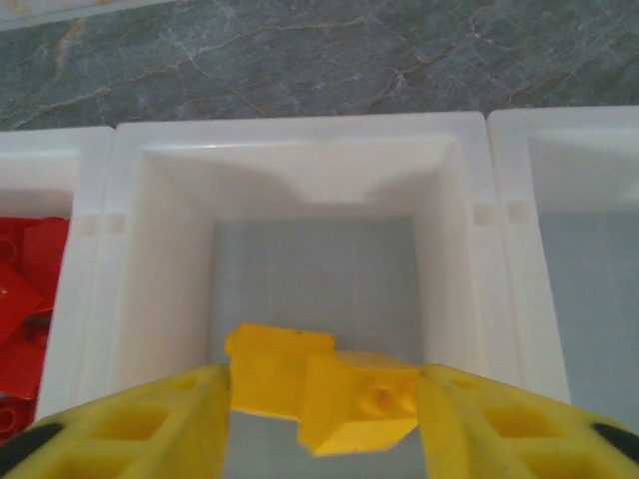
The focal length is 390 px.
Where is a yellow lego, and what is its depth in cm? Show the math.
Pixel: (267, 354)
Opposite edges: (270, 415), (282, 328)
Size in the image = √((282 − 270)² + (415 − 328)²) = 88 px
Real size ≈ 3.2 cm
Distance from the camera = focal length × real size ÷ size in the image = 390 × 3.2 ÷ 88 = 14.2 cm
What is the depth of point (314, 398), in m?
0.128
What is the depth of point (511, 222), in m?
0.113
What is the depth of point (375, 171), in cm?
14.4
